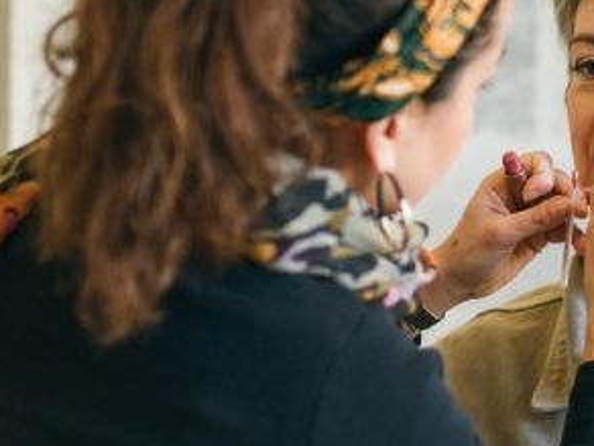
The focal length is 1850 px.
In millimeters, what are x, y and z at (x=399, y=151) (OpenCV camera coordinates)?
(74, -52, 1336)

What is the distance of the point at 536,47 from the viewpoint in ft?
9.52

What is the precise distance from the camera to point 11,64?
2616mm

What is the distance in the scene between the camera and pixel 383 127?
1311mm

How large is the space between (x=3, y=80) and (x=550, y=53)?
872 millimetres

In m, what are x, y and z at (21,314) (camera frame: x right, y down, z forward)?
(-0.19, 0.06, 1.28)

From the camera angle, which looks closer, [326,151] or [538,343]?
[326,151]

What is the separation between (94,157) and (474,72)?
1.01 feet

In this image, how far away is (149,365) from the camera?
1.21m

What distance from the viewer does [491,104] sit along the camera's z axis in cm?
286

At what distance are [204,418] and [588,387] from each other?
33 cm

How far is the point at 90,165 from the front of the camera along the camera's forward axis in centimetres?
119

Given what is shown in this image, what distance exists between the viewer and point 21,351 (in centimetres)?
128

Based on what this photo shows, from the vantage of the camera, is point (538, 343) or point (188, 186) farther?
point (538, 343)

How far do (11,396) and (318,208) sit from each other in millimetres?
250

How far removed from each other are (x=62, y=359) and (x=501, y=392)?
671 millimetres

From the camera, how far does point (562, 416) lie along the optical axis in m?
1.76

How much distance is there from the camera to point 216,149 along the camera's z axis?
3.88ft

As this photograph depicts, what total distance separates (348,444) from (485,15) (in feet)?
1.09

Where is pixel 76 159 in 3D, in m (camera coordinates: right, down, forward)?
(-0.14, -0.04, 1.19)
